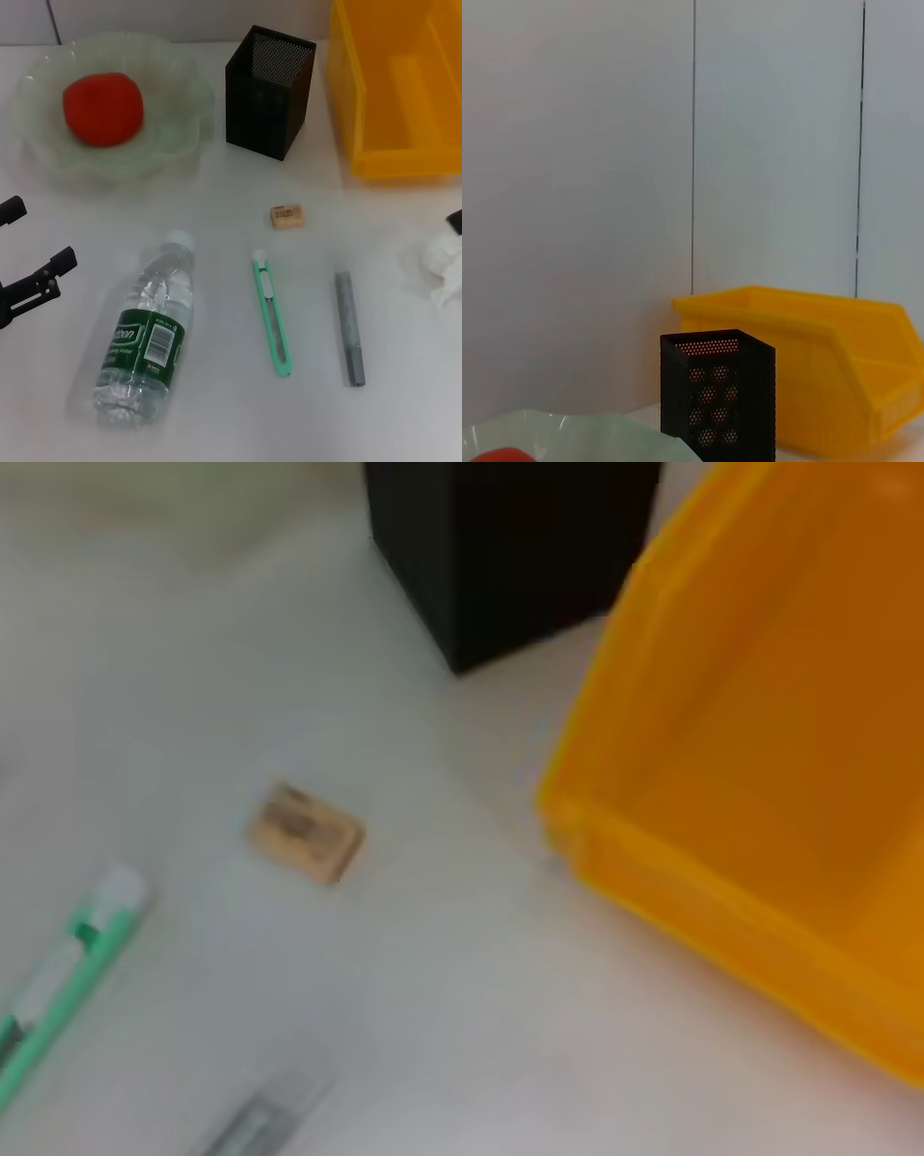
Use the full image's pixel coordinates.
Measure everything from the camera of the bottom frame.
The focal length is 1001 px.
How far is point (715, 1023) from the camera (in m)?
0.30
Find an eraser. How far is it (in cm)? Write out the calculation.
Pixel: (305, 831)
Edges: (290, 865), (323, 799)
Apparent size = sqrt((323 - 290)^2 + (865 - 799)^2) = 74 px
Real size ≈ 2.4 cm
Distance from the camera = focal length * real size / apparent size = 1001 * 2.4 / 74 = 32.5 cm
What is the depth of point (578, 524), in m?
0.31
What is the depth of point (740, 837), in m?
0.32
